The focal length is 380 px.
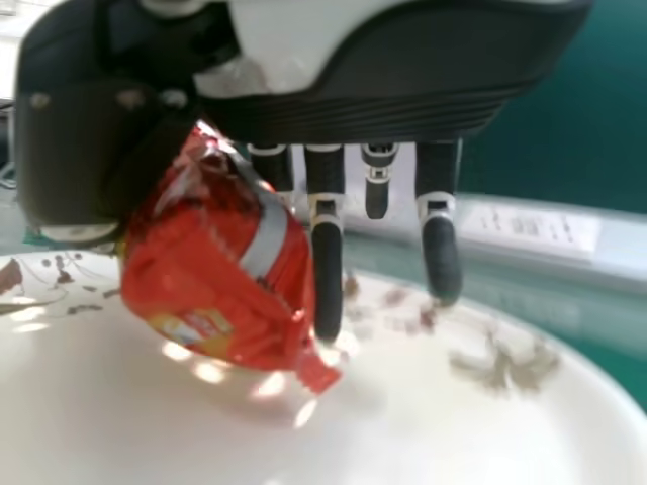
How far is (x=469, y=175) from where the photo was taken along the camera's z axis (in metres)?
0.666

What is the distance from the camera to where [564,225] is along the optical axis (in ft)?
1.715

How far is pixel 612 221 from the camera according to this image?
0.495 metres

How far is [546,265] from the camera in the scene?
47.1 cm

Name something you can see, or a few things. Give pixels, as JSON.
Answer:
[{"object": "plate", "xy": [435, 433]}, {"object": "biscuit packet", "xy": [221, 273]}]

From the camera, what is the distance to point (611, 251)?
44.9cm

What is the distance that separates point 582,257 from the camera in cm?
46.0
